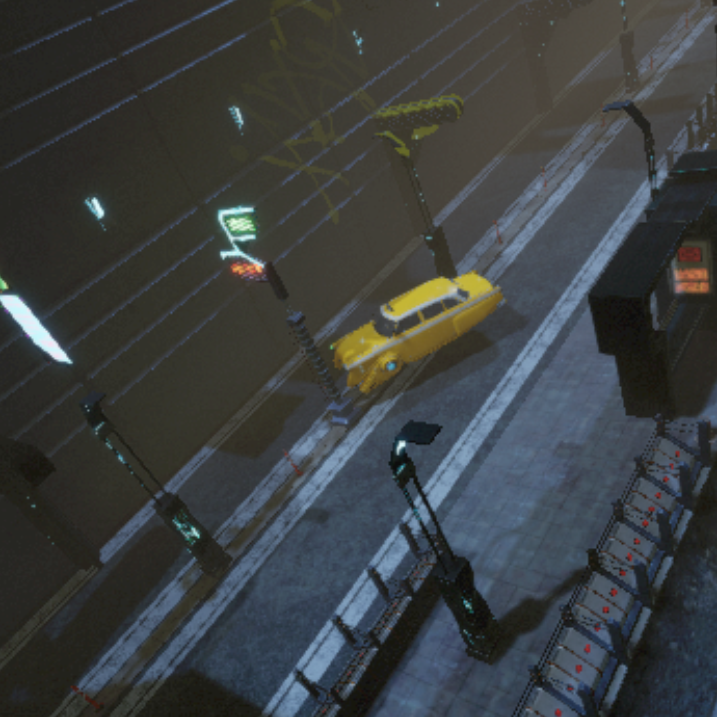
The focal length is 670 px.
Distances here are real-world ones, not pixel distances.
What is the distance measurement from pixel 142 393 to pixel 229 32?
11014 millimetres

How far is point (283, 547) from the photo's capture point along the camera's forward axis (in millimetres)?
16126

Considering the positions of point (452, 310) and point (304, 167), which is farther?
point (304, 167)

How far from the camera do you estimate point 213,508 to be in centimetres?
1860

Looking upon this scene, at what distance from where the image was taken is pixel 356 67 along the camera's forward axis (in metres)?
25.8

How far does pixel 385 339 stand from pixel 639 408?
7.22m

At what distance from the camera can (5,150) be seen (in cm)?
1717

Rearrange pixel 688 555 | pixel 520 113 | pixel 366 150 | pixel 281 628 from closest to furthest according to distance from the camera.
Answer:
pixel 688 555
pixel 281 628
pixel 366 150
pixel 520 113

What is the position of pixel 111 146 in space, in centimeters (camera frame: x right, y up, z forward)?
(-637, 538, 1904)

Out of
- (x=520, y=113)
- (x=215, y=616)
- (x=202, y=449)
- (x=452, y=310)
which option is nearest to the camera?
(x=215, y=616)

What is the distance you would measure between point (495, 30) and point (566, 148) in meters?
6.50

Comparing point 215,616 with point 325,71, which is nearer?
point 215,616

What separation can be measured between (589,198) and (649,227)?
38.6 feet

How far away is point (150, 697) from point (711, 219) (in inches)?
640

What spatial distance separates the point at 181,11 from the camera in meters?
20.4

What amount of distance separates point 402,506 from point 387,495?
2.05ft

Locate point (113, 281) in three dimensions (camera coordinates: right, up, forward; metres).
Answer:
(-6.53, 1.91, 19.14)

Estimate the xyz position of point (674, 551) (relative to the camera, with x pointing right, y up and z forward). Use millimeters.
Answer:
(5952, -3645, 11639)

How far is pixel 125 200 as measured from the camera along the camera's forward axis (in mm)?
19571

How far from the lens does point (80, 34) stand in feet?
60.3

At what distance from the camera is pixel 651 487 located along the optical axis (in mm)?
12432

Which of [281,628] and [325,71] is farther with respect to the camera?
[325,71]

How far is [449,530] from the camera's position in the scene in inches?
568
